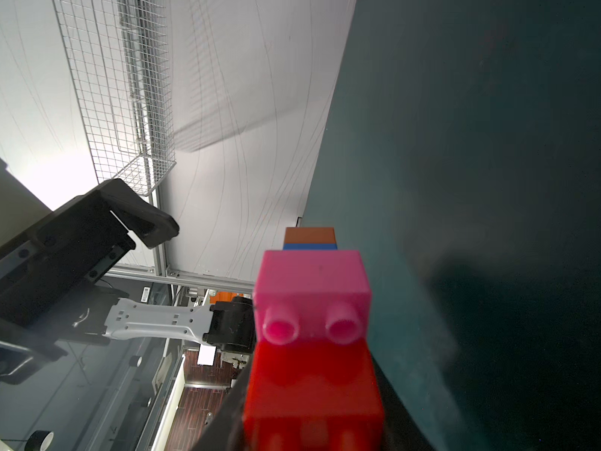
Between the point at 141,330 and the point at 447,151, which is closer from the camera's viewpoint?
the point at 447,151

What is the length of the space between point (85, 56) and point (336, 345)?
737 millimetres

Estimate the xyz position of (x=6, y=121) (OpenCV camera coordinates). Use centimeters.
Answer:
(-71.9, -23.7, 61.9)

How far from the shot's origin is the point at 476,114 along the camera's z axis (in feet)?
0.403

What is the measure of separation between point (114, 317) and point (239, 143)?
0.430m

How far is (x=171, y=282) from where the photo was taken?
0.899 meters

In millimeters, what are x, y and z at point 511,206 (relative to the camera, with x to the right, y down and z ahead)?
(82, -7, 97)

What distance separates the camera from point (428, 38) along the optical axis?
0.180 meters

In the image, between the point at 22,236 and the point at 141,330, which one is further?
the point at 141,330

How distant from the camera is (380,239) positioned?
19.5 centimetres

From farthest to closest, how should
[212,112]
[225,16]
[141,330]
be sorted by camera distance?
[212,112]
[225,16]
[141,330]

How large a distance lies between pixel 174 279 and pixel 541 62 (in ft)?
3.226

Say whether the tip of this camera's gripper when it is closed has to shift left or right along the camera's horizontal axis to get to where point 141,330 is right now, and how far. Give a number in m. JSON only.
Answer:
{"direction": "left", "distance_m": 0.286}

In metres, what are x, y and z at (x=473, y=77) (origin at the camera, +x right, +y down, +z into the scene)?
(0.090, -0.072, 0.129)

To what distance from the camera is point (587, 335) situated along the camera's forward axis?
6.9 centimetres

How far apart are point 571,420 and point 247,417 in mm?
88

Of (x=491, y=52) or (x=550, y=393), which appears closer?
(x=550, y=393)

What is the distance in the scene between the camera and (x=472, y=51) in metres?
0.133

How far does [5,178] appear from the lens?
18.5 cm

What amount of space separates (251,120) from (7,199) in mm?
485

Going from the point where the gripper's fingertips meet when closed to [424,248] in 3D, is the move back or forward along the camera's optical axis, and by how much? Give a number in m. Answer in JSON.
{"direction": "forward", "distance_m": 0.046}

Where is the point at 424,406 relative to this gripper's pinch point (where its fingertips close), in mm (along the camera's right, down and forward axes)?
(58, 31, 25)

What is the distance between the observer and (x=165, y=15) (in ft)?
1.618

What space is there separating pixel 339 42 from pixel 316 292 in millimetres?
574

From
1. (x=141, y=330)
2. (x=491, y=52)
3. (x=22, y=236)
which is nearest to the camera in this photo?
(x=491, y=52)

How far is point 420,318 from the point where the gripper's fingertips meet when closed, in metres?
0.074

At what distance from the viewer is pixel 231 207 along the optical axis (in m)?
0.749
